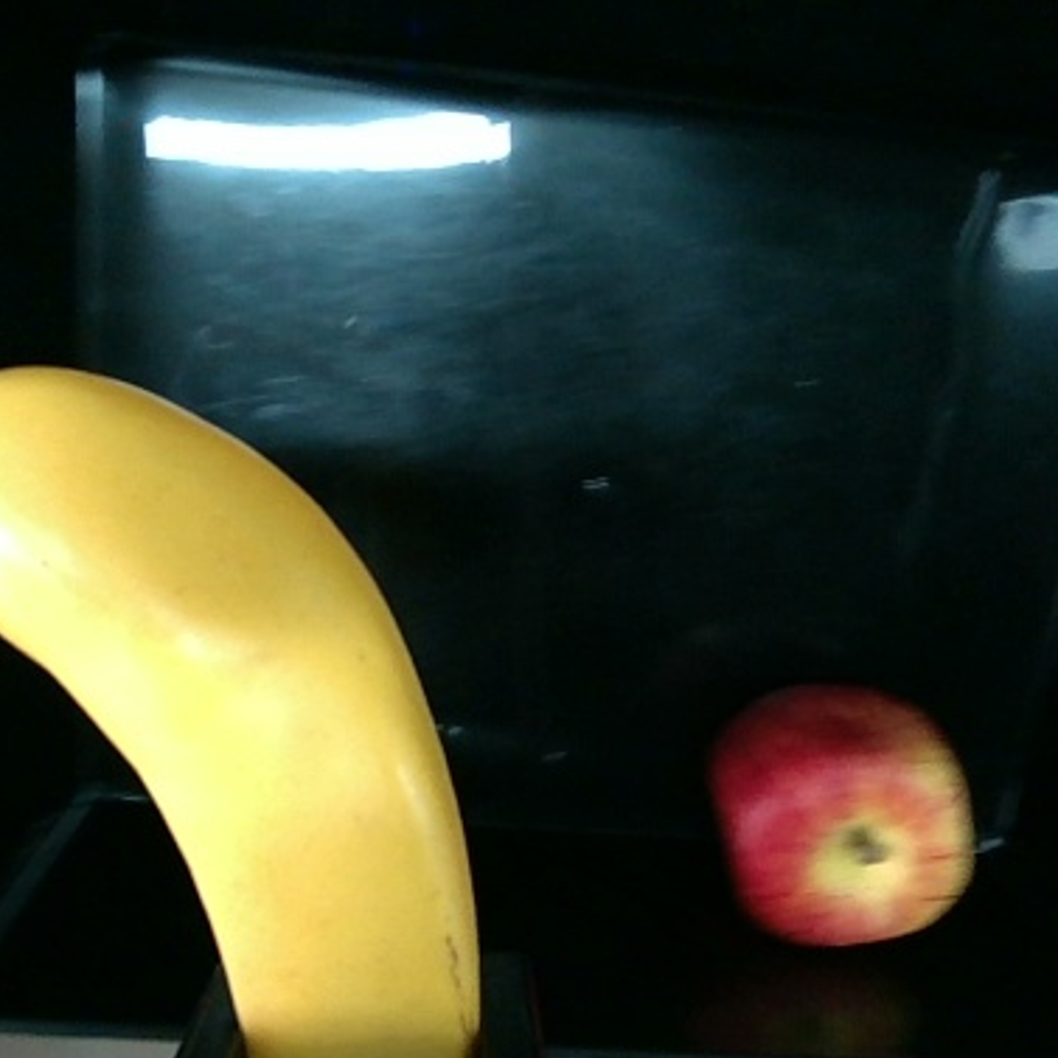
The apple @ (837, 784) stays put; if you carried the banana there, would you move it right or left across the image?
right
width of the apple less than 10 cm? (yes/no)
yes
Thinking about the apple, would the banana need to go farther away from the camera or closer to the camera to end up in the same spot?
farther
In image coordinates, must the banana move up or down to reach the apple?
down
